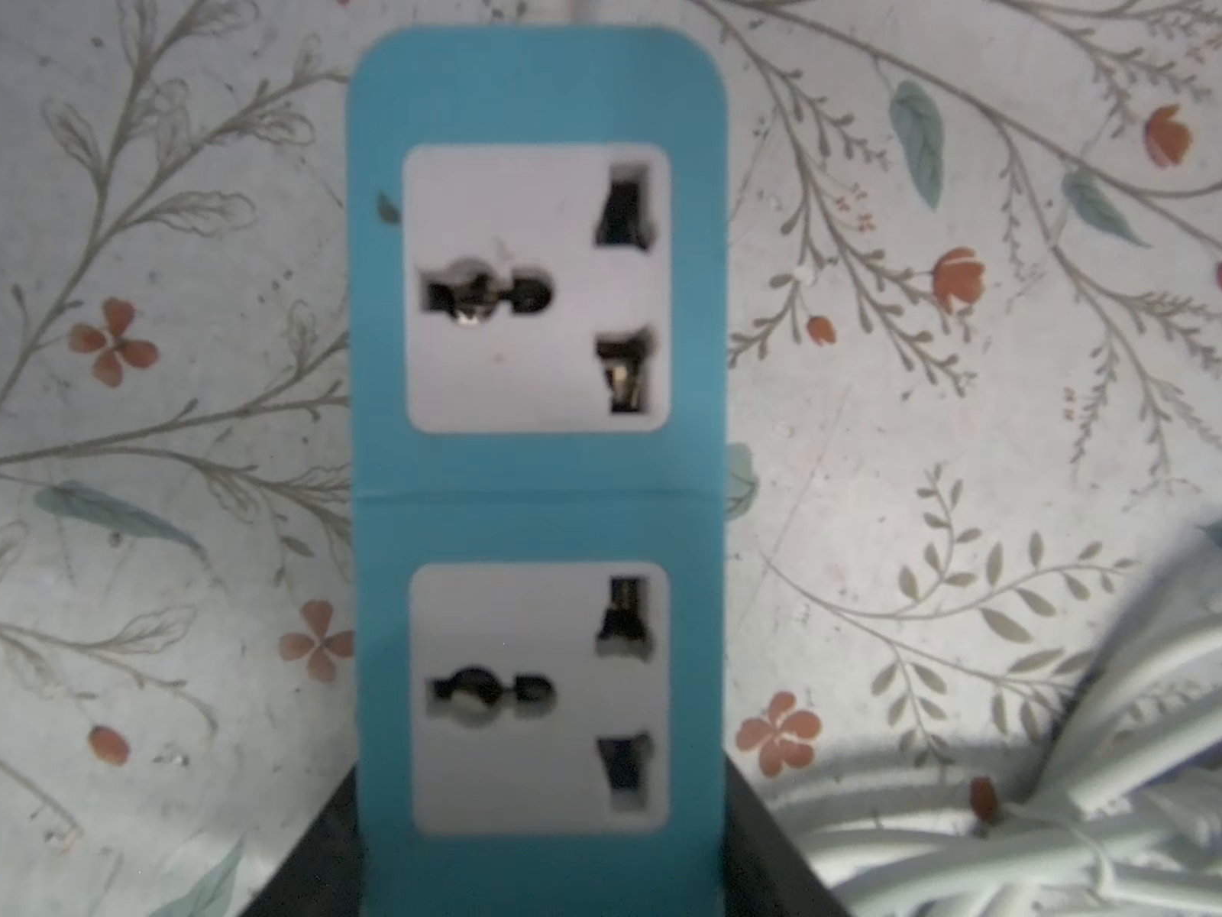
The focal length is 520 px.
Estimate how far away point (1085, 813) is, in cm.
10.4
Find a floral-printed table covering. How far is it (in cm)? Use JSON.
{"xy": [1000, 399], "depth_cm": 10.6}
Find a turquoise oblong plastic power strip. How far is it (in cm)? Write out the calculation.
Position in the image: (517, 498)
Endpoints: (353, 471), (724, 471)
Span in the image = 724 - 353 = 371 px
Real span ~ 4.9 cm
Depth = focal length * real span / span in the image = 520 * 4.9 / 371 = 6.9 cm
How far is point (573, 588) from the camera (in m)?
0.068
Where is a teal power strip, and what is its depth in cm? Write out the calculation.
Position in the image: (583, 491)
Endpoints: (353, 471), (724, 471)
Span in the image = 724 - 353 = 371 px
Real span ~ 4.9 cm
Depth = focal length * real span / span in the image = 520 * 4.9 / 371 = 6.9 cm
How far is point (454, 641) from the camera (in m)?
0.068
